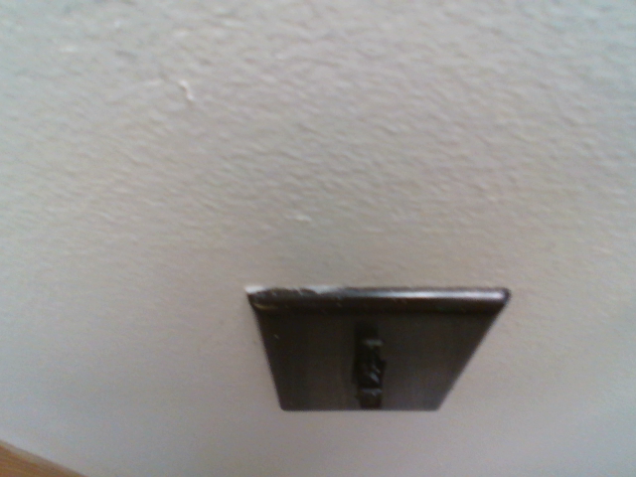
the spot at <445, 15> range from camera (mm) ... 91
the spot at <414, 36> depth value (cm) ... 9.3
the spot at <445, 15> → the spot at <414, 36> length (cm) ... 0.5
